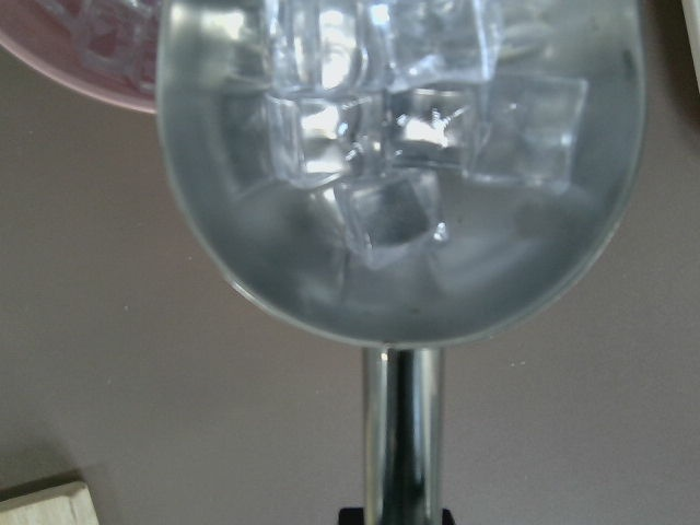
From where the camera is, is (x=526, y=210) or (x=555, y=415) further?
(x=555, y=415)

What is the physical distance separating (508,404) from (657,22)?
0.688ft

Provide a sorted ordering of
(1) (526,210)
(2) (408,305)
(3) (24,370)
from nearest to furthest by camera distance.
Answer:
1. (2) (408,305)
2. (1) (526,210)
3. (3) (24,370)

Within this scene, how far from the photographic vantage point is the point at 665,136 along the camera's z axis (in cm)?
25.9

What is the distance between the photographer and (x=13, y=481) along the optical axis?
25.6 centimetres

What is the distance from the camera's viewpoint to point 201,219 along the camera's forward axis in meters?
0.111

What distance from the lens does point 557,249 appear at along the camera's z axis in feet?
0.463

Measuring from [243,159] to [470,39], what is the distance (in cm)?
5.9

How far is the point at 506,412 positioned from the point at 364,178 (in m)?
0.198

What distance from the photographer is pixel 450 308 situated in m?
0.105

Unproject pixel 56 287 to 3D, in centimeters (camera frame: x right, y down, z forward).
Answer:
(-14.8, 1.3, 25.3)

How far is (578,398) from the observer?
10.33 inches

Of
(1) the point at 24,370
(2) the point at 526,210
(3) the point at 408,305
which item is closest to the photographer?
(3) the point at 408,305

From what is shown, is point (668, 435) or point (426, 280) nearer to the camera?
point (426, 280)

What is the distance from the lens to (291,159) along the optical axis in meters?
0.109

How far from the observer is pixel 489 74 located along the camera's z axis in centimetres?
11.7

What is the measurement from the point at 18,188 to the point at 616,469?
1.108ft

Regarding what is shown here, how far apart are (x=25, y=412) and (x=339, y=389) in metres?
0.159

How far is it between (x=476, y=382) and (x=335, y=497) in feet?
0.308

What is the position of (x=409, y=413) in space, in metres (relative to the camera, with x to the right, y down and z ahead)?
(0.010, 0.026, 0.087)

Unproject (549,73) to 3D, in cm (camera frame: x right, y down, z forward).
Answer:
(5.0, -4.7, 12.8)

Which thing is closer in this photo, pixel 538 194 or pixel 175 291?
pixel 538 194

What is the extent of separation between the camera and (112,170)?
0.251 m
